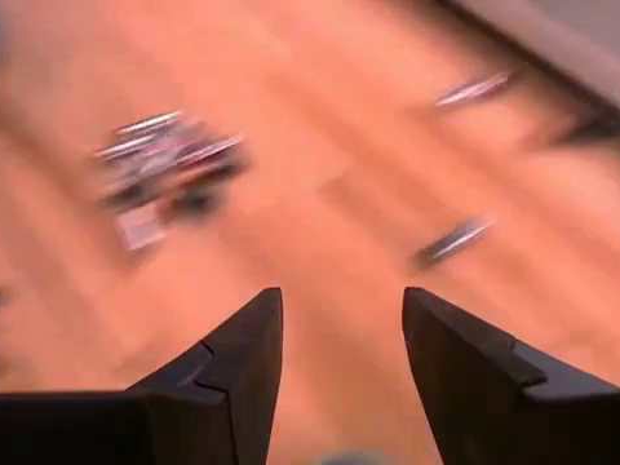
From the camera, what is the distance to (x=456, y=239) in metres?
0.317

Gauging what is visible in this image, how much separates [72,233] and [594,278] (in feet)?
1.373

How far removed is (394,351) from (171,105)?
0.945ft

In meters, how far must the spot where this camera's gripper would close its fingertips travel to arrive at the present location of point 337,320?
0.212

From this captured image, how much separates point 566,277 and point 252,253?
0.234m

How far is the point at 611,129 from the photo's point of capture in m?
0.312

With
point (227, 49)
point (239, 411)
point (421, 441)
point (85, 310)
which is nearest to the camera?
point (239, 411)

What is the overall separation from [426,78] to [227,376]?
1.131 ft

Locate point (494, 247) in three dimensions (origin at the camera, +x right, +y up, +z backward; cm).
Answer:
(13.7, -1.1, -31.1)

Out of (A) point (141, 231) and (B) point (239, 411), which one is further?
(A) point (141, 231)

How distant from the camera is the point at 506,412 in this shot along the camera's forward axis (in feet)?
0.197

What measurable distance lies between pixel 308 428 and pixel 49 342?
0.224 metres

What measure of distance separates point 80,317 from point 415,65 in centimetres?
35.2

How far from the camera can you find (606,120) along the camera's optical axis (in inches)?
12.25

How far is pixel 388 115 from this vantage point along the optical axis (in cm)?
34.8

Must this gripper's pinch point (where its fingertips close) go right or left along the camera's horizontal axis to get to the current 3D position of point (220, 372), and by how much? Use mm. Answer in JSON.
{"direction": "left", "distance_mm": 24}

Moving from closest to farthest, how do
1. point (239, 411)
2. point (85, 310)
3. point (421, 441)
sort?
point (239, 411)
point (421, 441)
point (85, 310)

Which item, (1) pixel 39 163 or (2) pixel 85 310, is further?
(1) pixel 39 163

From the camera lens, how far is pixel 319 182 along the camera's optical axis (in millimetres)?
343

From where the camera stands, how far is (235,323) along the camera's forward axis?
8.2cm

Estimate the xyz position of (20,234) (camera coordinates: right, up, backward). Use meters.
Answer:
(-0.261, -0.002, -0.372)

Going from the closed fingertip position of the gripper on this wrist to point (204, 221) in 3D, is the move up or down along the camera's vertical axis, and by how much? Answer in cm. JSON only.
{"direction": "up", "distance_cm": 2.8}

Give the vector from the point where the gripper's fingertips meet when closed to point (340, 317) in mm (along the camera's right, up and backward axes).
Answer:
(13, -45, -206)

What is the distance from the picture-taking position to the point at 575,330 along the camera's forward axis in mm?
290

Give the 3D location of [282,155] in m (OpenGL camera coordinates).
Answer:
(-0.023, 0.065, -0.353)

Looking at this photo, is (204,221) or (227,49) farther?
(227,49)

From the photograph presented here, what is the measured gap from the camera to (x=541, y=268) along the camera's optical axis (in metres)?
0.303
